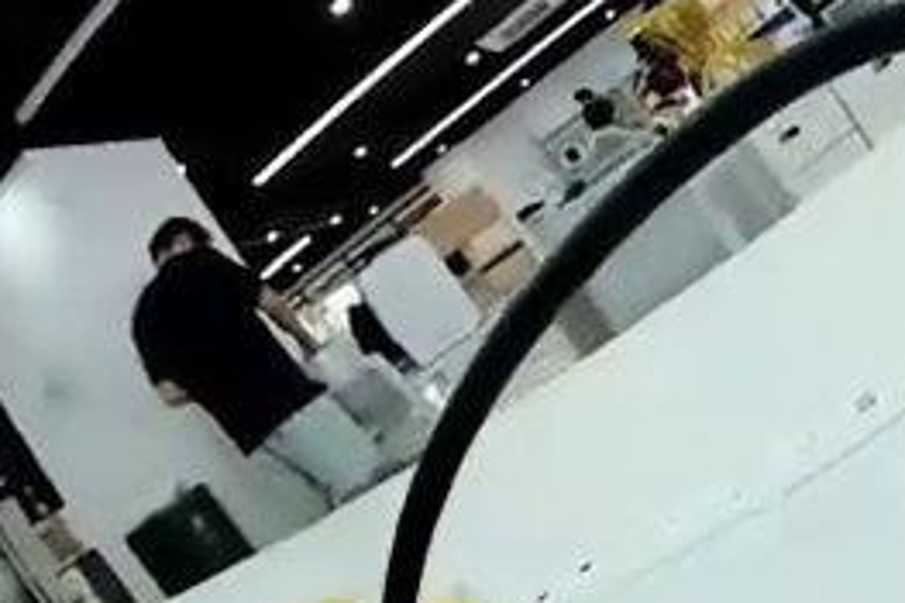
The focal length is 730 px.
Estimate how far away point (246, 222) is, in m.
5.261
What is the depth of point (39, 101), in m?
2.895
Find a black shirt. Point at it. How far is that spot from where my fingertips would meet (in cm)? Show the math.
Where the fingertips would meet: at (449, 555), depth ≈ 12.8 cm
Black shirt: at (208, 339), depth ≈ 238.9 cm
Forward = object depth - fingertip depth = 238.9 - 12.8 = 226.1 cm
Right of the fingertips ≈ -61.9 cm
Down from the fingertips ≈ 21.7 cm
Total distance = √(forward² + right² + down²) = √(226.1² + (-61.9)² + 21.7²) = 235.4 cm
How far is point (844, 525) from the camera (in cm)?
27.1
